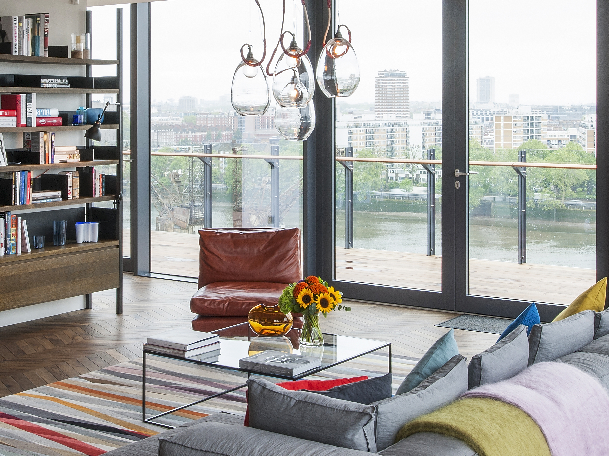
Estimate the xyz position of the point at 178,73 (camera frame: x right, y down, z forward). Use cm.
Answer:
(-108, -132, 941)

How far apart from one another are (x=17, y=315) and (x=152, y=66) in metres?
2.89

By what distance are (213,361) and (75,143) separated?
3.52 meters

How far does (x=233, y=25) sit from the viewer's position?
916 cm

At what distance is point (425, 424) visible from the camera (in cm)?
320

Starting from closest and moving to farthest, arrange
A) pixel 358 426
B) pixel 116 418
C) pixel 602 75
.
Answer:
pixel 358 426 → pixel 116 418 → pixel 602 75

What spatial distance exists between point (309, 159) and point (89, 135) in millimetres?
1895

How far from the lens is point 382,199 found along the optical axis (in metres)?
8.53

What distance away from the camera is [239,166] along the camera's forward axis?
9.27 meters

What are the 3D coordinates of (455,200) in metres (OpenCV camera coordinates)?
(1.09, -0.19, 8.14)

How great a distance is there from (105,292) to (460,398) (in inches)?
219

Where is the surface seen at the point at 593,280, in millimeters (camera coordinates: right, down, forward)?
(1933, 363, 7560)

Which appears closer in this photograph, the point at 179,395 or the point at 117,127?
the point at 179,395

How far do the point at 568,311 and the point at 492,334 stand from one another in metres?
2.42

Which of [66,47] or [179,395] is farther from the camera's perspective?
[66,47]

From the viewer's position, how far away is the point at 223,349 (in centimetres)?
529

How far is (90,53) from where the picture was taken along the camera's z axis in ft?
26.2

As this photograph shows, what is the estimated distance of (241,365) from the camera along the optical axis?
195 inches

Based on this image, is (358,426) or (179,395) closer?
(358,426)

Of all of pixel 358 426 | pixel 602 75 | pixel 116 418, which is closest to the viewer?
pixel 358 426

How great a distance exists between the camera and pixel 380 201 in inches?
336

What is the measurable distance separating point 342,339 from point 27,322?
293 cm

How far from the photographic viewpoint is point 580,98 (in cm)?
758
